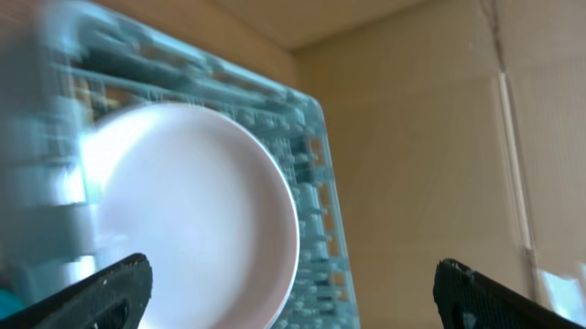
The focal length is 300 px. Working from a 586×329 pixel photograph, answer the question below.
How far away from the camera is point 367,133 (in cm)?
73.2

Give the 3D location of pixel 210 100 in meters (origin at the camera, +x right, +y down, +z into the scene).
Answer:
(-0.117, -0.092, 0.414)

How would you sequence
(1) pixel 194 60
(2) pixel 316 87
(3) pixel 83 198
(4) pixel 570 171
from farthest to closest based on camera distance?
(2) pixel 316 87
(4) pixel 570 171
(1) pixel 194 60
(3) pixel 83 198

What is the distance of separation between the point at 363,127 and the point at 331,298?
40.0cm

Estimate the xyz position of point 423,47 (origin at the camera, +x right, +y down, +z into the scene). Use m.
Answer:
(0.291, -0.268, 0.666)

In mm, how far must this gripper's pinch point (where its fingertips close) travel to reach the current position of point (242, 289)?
232

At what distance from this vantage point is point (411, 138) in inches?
27.10

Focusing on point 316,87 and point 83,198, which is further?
point 316,87

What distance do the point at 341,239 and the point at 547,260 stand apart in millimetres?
400

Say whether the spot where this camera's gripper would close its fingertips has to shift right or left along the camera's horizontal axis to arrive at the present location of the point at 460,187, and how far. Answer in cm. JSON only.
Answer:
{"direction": "right", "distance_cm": 36.4}

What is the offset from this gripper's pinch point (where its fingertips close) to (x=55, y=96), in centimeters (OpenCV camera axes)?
(-14.2, -7.5, 8.1)

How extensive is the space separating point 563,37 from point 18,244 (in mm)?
831

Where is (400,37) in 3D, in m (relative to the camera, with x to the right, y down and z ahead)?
(0.247, -0.298, 0.689)

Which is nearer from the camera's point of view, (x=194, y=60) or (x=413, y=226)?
(x=194, y=60)

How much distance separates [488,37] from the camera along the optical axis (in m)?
0.612

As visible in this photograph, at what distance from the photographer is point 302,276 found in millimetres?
608

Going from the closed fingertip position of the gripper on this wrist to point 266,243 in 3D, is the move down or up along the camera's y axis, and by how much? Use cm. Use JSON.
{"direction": "down", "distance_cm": 5.1}

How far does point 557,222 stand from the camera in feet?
1.865

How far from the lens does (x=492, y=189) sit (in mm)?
622

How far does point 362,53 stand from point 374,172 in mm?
294

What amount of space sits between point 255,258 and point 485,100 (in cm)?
58.3

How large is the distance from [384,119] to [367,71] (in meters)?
0.124

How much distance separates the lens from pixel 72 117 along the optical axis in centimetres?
18.0

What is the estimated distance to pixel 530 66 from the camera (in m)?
0.579

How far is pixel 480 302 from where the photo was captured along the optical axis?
0.240 ft

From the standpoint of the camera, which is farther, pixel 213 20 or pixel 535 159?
pixel 535 159

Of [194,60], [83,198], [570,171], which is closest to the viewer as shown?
[83,198]
